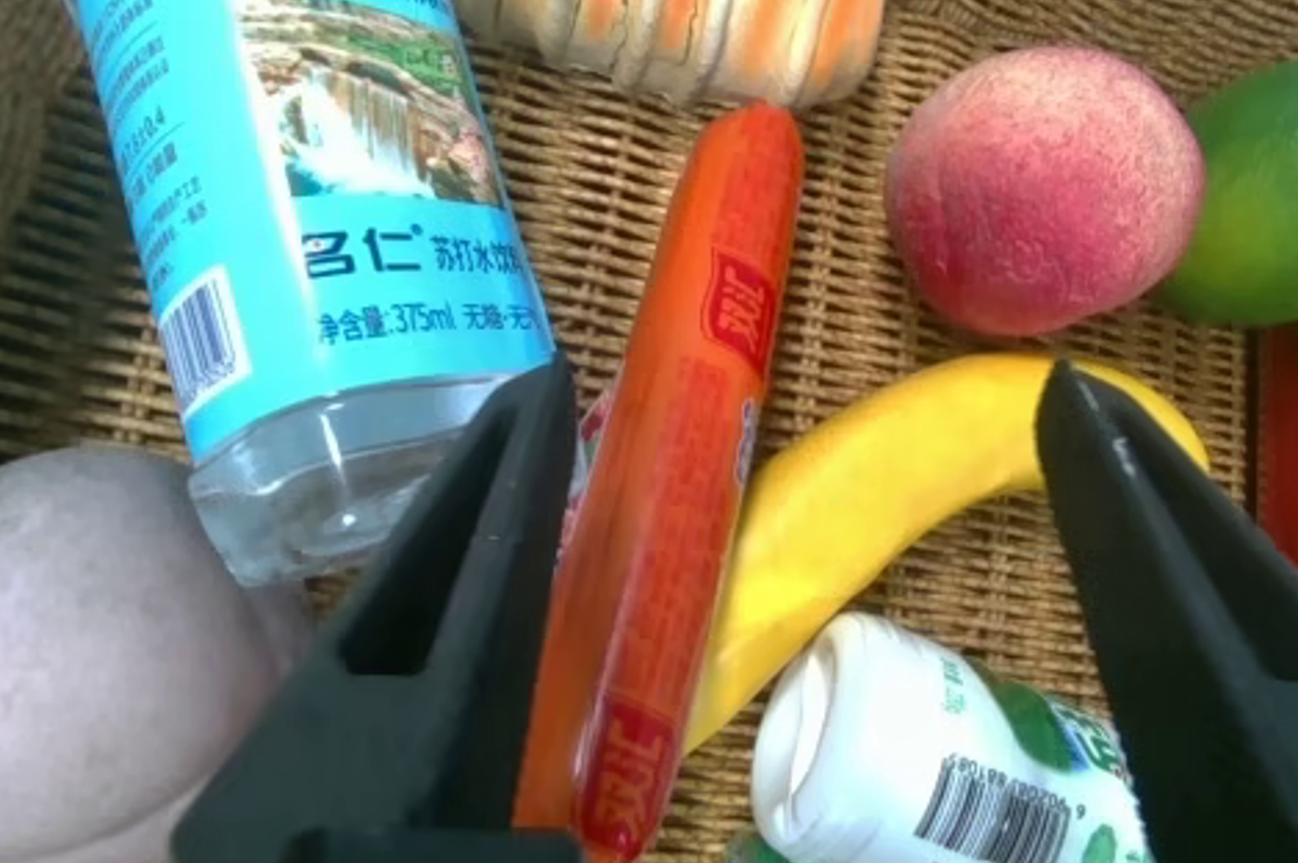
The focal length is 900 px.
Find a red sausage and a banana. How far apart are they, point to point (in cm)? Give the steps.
Red sausage: pixel (687, 485), depth ≈ 15.9 cm
Banana: pixel (936, 496), depth ≈ 19.5 cm
Gap in the image plane ≈ 5.2 cm
Depth gap = 19.5 − 15.9 = 3.6 cm
Straight-line distance = √(gap in the image plane² + depth gap²) = √(5.2² + 3.6²) = 6.3 cm
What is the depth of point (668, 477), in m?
0.158
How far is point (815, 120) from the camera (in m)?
0.249
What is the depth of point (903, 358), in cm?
24.2
